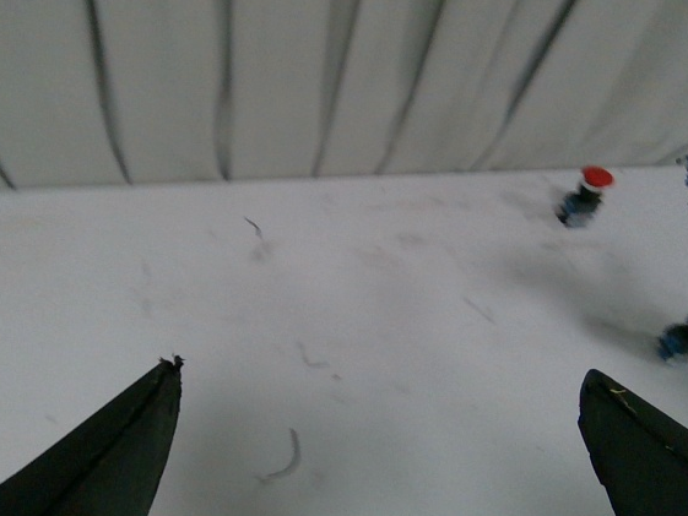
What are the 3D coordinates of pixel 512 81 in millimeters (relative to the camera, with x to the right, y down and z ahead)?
(189, -199, 556)

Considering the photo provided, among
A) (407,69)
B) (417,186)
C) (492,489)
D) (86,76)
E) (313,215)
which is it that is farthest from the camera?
(417,186)

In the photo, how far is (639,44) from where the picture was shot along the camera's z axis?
56.5cm

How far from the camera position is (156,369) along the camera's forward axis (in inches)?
3.62

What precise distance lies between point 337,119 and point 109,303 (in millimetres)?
305

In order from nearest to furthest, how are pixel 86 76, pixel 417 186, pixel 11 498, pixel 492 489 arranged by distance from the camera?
pixel 11 498 < pixel 492 489 < pixel 86 76 < pixel 417 186

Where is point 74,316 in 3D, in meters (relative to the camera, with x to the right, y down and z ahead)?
(-0.254, 0.055, 0.450)

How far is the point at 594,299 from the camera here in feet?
1.89

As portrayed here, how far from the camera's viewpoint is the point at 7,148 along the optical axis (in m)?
0.49

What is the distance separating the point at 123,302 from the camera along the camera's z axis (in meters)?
0.47

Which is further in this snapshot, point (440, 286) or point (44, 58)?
point (440, 286)

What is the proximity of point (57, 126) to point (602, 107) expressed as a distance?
24.88 inches

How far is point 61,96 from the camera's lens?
454mm

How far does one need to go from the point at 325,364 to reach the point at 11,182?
395 millimetres

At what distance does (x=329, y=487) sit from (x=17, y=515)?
348 millimetres

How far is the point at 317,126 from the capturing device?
541 mm

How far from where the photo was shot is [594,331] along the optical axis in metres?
0.54

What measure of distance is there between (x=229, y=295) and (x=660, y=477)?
451 millimetres

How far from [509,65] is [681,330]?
0.32 metres

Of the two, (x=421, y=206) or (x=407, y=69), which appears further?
(x=421, y=206)

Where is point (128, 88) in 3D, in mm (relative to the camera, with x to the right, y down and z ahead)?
(-206, -161, 459)

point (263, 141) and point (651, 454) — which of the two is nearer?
point (651, 454)

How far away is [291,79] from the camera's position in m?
0.48
